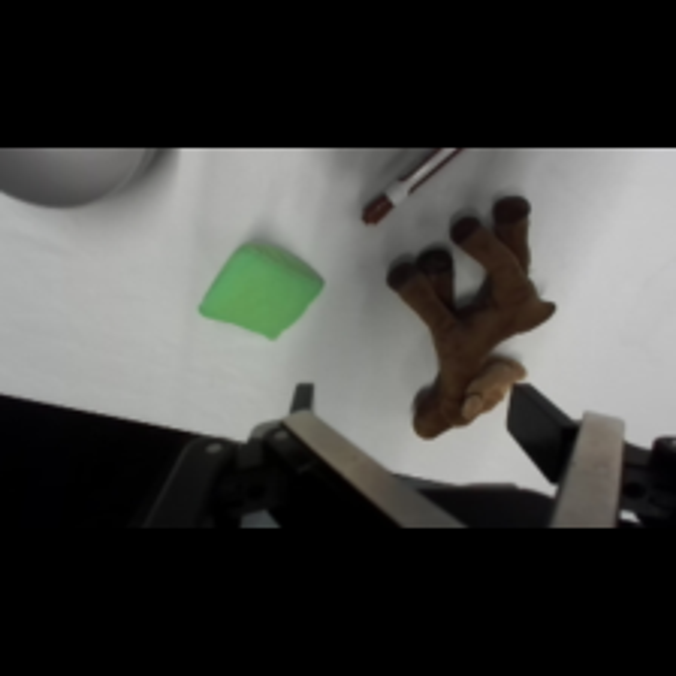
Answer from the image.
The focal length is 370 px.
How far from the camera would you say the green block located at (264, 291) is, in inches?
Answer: 12.9 inches
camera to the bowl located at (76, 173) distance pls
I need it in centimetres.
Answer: 32.0 centimetres
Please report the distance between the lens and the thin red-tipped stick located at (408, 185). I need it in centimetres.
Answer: 31.8 centimetres
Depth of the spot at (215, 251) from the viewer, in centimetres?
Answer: 35.8 centimetres
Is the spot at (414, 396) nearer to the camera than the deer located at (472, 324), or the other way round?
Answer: the deer located at (472, 324)
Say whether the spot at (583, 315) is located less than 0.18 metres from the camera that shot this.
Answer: no
